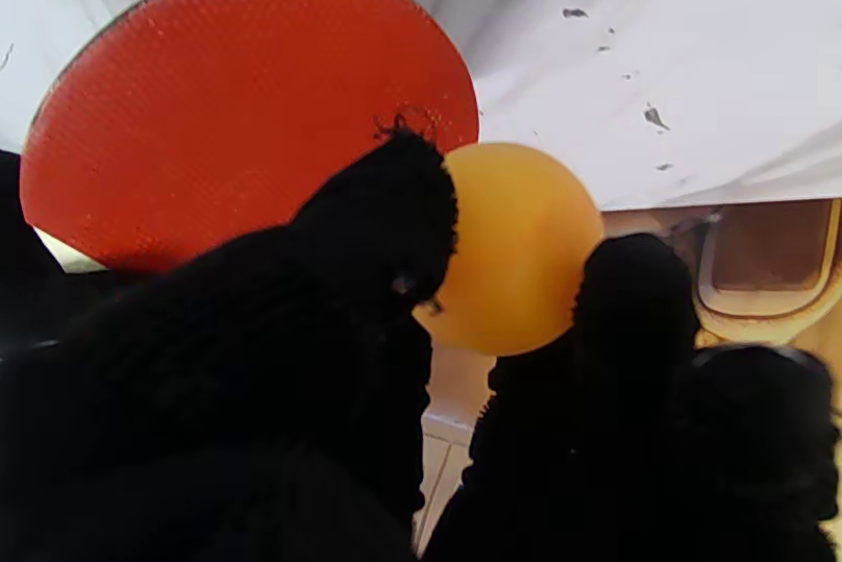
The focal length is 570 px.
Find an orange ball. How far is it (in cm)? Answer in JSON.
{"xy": [530, 224], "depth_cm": 10.9}
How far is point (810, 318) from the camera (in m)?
0.437
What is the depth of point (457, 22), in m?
0.314
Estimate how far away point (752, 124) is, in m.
0.332
